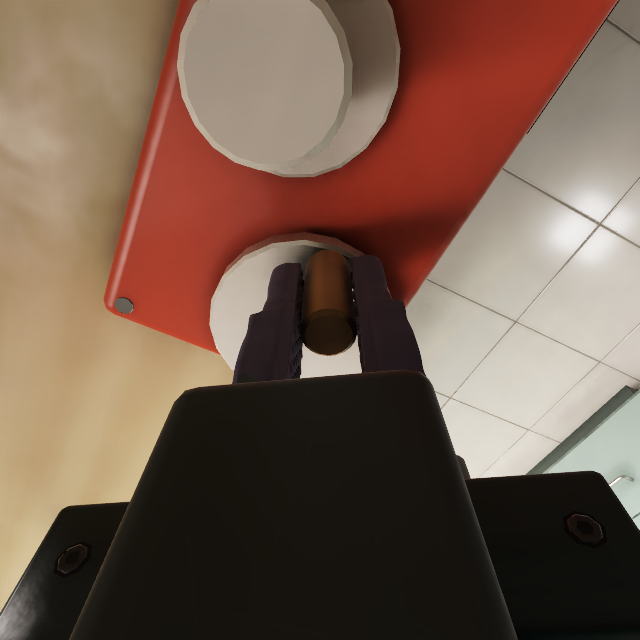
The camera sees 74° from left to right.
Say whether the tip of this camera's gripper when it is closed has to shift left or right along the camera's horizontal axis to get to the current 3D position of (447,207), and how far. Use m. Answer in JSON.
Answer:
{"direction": "right", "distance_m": 0.050}

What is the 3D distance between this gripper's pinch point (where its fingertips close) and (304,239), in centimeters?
1.9

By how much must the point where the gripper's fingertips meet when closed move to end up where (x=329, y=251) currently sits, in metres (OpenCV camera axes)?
(0.001, -0.011, 0.001)

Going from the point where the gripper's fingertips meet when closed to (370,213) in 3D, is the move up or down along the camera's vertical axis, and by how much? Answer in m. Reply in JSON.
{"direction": "up", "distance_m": 0.028}

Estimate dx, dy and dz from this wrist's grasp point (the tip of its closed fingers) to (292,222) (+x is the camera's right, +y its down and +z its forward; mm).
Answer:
(-15, -25, 12)

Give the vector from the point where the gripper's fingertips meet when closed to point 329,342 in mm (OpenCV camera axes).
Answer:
(0, 23, -33)

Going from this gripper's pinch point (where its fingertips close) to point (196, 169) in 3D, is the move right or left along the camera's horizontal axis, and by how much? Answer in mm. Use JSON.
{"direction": "left", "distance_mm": 52}

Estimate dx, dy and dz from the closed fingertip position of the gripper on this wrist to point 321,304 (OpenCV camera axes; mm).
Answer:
(-3, 11, -35)

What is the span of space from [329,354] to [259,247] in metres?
0.062

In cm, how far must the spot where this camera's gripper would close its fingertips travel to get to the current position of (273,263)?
2.4

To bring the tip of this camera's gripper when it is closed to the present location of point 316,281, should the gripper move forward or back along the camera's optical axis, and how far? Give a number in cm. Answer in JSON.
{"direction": "back", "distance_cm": 2.0}

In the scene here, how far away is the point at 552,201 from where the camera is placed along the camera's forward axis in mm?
983

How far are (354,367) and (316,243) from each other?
0.064m

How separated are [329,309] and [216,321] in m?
0.077

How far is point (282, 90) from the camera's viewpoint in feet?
0.238

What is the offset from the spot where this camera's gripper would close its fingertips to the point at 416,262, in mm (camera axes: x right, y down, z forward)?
(40, -9, 21)

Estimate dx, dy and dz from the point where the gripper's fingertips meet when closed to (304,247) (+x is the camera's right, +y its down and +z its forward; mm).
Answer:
(-9, -13, 3)

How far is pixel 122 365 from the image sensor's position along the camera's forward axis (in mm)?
258

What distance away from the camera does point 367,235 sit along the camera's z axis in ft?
0.600

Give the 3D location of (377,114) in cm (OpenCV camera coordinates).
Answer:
(2.0, -7.3, 15.1)
